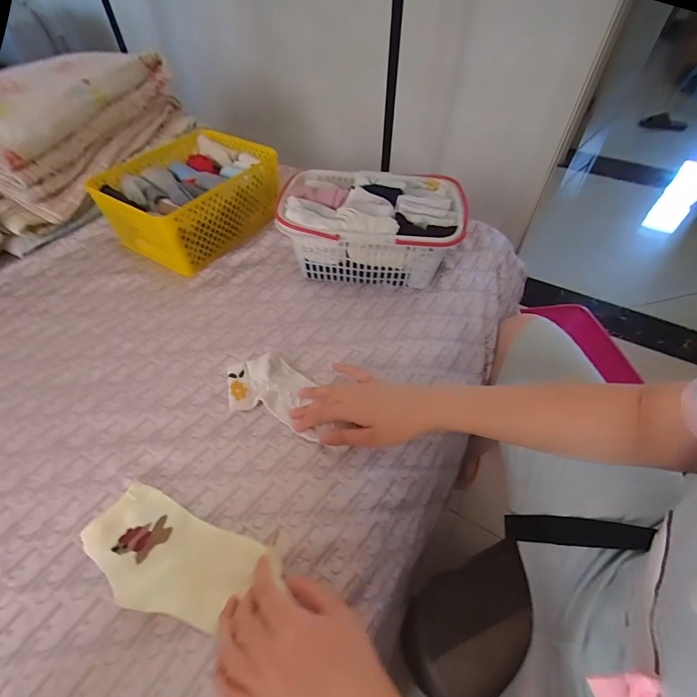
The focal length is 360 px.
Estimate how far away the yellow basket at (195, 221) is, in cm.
67.6
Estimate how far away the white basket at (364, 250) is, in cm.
60.2
